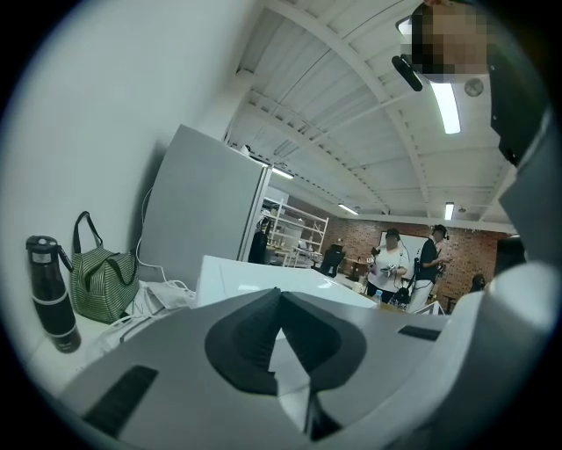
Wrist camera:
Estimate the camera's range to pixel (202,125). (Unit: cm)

Somewhere near 108.3 centimetres.

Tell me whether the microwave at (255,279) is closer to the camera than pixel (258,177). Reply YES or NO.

YES

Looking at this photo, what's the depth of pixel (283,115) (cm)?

206.6 centimetres or so.

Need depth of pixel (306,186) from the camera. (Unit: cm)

483.3 centimetres from the camera.

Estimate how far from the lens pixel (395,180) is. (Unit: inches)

109.6 inches from the camera.

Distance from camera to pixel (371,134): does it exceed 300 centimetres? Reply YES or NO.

NO

